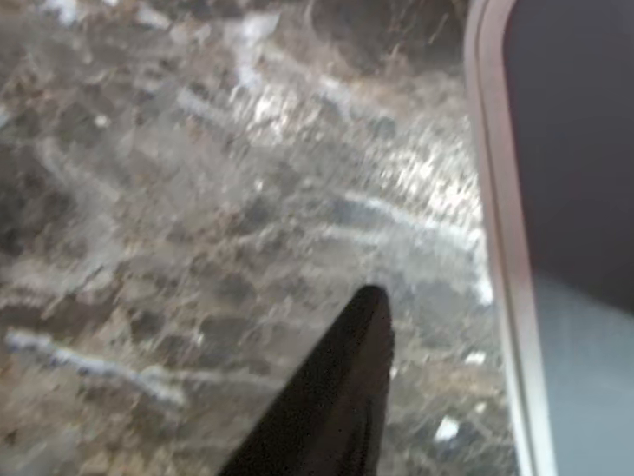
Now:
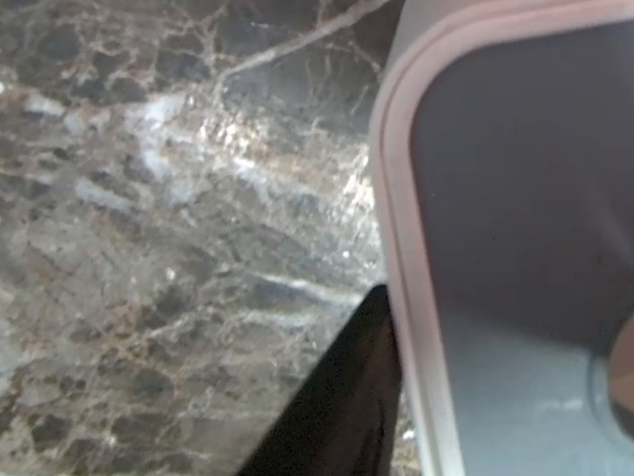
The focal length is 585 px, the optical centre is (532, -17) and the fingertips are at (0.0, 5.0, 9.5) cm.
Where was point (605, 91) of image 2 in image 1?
out of view
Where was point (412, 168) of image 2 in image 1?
[504, 69]
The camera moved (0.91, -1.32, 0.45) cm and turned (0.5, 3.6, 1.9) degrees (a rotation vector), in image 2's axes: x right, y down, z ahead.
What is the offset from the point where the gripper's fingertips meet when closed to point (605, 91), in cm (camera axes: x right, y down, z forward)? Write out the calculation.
Same point in image 1: out of view, so can't triangulate
Estimated depth: about 8.2 cm
Right of the camera = (x - centre x) * depth / focal length = (605 - 532) * 8.2 / 585 = 1.0 cm
Down from the camera = (y - centre y) * depth / focal length = (91 - (-17)) * 8.2 / 585 = 1.5 cm
Offset = (right, down, depth) - fingertips = (1.0, 1.5, 8.2) - (0.0, 5.0, 9.5) = (1.0, -3.5, -1.3) cm
If I closed now, would that point be between the fingertips? no
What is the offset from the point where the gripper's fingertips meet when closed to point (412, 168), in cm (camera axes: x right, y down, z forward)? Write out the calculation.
Same point in image 1: (504, 69)
Lens distortion: small
With the camera's turn undone = (504, 69) rotated by (-0.5, -3.6, -1.9) degrees = (470, 76)
Shift in y = 76 - 168 = -92 px
Pixels from centre = 76 - (-17) = 93 px
Depth = (focal length * move down - pixels from centre * move ahead) / shift = (585 * (-1.32) - 93 * 0.45) / (-92) = (-772.2 - 41.85) / (-92) = -814.05 / (-92) = 8.8 cm
Right of the camera: about -1.8 cm
Down from the camera: about 2.6 cm
Offset = (right, down, depth) - fingertips = (-1.8, 2.6, 8.8) - (0.0, 5.0, 9.5) = (-1.8, -2.4, -0.7) cm
If I closed now, would that point be between the fingertips? no
